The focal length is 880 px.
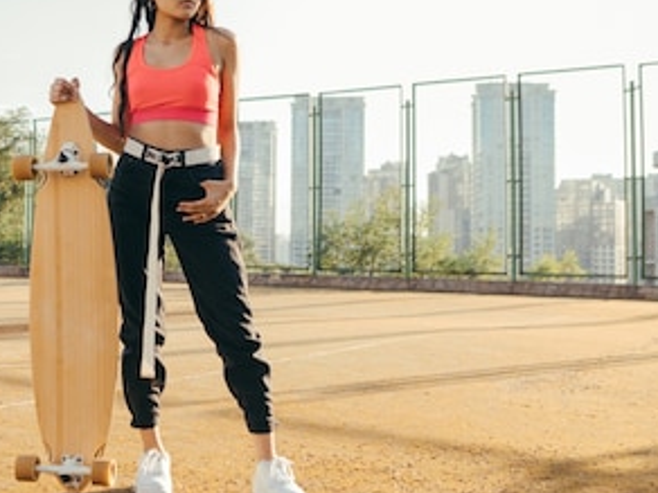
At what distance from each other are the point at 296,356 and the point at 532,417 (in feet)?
8.04

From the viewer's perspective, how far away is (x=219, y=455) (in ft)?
10.9

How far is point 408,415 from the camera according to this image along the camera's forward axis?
424 cm

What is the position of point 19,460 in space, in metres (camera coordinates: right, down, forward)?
(-0.93, 0.64, 2.56)

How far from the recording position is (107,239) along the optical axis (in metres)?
2.79

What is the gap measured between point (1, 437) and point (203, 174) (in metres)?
1.46

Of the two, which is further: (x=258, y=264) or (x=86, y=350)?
(x=258, y=264)

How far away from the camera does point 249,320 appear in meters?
2.80

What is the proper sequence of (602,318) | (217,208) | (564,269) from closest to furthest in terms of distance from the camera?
(217,208)
(602,318)
(564,269)

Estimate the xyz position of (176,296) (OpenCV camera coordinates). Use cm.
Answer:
(-253, 83, 1446)

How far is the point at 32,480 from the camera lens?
8.71 ft

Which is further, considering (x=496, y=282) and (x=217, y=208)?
(x=496, y=282)

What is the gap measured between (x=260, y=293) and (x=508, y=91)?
633 cm

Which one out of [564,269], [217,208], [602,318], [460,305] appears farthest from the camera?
[564,269]

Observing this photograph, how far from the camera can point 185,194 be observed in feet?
9.05

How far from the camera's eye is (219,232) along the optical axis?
2800mm

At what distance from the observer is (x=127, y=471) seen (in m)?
3.07

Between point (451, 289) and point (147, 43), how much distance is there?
50.5ft

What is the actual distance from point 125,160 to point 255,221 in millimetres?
17345

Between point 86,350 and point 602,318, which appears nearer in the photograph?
point 86,350

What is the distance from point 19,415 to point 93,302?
136cm

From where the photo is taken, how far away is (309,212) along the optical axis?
19.5 m

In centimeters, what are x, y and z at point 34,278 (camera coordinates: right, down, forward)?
(-97, 11, 280)
